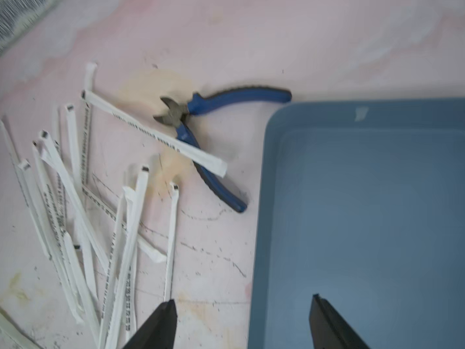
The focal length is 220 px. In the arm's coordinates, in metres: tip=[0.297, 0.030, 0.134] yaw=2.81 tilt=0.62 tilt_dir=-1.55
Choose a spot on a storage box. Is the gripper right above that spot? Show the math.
Storage box: at (405, 233)
Going straight down, the gripper lands at: (272, 260)
Offset right in the image ≈ 0.115 m
Offset up in the image ≈ 0.027 m
Image right, in the arm's axes = (cos(yaw), sin(yaw)) = (cos(2.81), sin(2.81)) = (-0.946, 0.326)
Image up, in the arm's axes = (-sin(yaw), cos(yaw)) = (-0.326, -0.946)
Move = offset right × image right + offset up × image up = 0.115 × (-0.946, 0.326) + 0.027 × (-0.326, -0.946) = (-0.118, 0.012) m
Target = tip + move = (0.297, 0.030) + (-0.118, 0.012) = (0.179, 0.042) m
Distance to move = √((-0.118)² + 0.012²) = 0.119 m
Lined up (within 0.02 m)? 0.119 ≥ 0.02, so no
